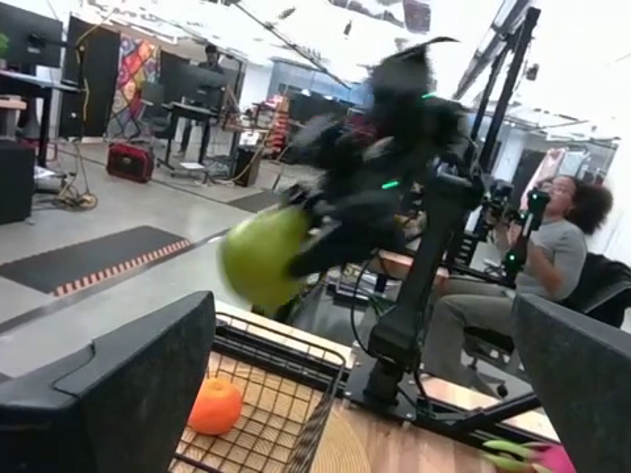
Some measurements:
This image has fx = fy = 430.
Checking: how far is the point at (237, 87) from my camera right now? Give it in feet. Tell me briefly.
Close to 17.9 ft.

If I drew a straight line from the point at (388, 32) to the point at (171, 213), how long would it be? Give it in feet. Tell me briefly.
Around 10.8 ft, point to point.

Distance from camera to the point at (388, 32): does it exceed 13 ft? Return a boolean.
True

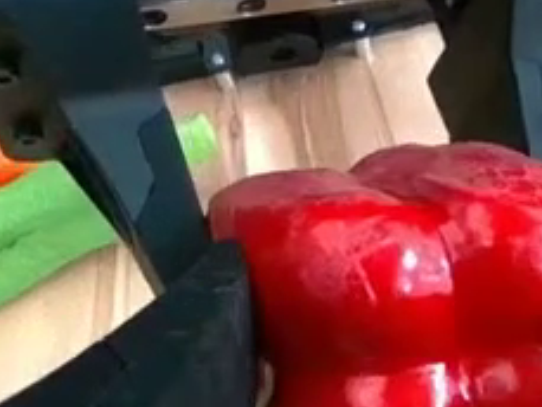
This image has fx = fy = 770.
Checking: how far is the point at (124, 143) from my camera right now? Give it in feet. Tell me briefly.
Close to 0.4 ft.

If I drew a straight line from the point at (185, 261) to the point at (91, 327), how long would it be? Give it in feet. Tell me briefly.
Around 1.2 ft, point to point.

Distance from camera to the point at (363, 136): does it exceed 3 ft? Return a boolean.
False

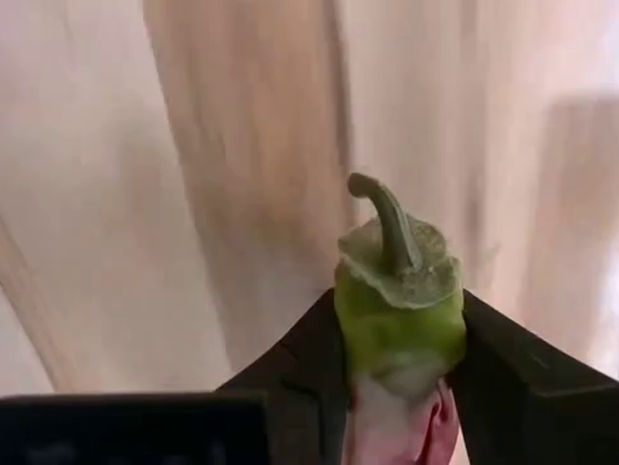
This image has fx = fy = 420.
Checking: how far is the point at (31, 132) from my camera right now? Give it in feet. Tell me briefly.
Close to 0.4 ft.

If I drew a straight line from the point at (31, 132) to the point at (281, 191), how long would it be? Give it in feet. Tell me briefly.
Around 0.2 ft, point to point.

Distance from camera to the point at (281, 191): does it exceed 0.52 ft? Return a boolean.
False

